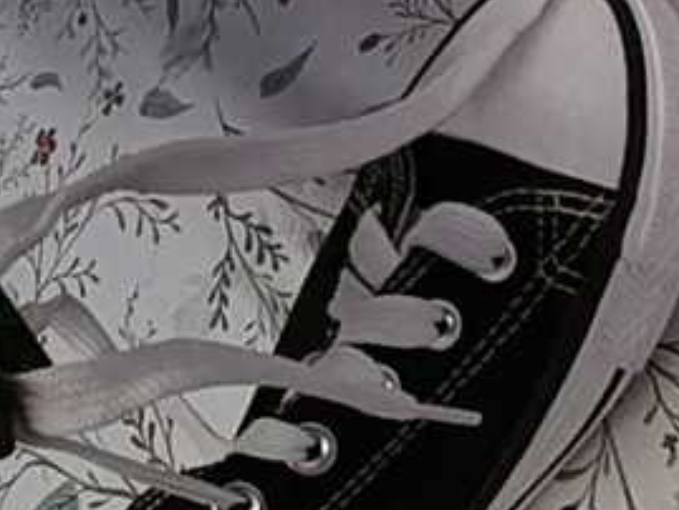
Operator: Depth estimate for the spot at pixel column 6, row 359, please.
Robot: 0.11 meters
Operator: Depth estimate for the spot at pixel column 632, row 470, please.
Robot: 0.18 meters
Operator: Depth estimate for the spot at pixel column 349, row 291, please.
Robot: 0.19 meters
Operator: Depth estimate for the spot at pixel column 493, row 213, please.
Robot: 0.17 meters
Operator: Depth estimate for the spot at pixel column 425, row 438, please.
Robot: 0.16 meters
